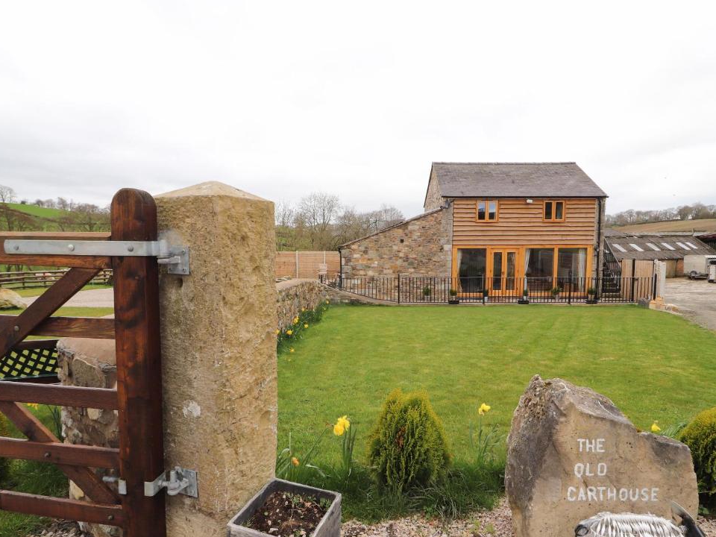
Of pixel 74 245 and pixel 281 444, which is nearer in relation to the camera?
pixel 74 245

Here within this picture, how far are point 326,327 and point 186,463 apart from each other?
8.66 metres

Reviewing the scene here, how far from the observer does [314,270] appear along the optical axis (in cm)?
2816

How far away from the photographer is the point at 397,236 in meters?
17.7

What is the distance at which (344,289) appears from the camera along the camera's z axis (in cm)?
1751

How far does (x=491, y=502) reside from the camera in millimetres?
3110

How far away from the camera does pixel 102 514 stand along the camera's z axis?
2.03 meters

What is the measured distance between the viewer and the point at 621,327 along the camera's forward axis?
10.5 m

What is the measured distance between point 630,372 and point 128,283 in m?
7.81

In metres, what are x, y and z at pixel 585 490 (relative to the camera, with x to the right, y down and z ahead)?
(1.46, 1.42, 2.43)

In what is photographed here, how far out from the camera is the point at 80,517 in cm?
204

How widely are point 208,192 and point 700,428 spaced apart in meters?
4.02

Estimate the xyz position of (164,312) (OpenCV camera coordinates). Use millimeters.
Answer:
(-993, 224, 1967)

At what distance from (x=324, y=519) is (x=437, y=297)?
15.9 metres

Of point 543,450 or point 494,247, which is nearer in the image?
point 543,450

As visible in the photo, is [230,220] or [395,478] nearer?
[230,220]

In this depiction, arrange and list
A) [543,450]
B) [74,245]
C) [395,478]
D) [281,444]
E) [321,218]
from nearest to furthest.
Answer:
[74,245]
[543,450]
[395,478]
[281,444]
[321,218]

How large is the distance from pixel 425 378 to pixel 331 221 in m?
31.3

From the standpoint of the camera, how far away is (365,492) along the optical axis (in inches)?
124

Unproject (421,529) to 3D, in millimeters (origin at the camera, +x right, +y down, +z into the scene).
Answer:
(481, 1961, 2862)

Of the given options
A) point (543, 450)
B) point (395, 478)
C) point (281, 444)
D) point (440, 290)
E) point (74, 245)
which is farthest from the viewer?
point (440, 290)

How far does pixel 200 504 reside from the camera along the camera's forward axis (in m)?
2.03

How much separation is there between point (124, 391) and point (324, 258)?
26.9 meters
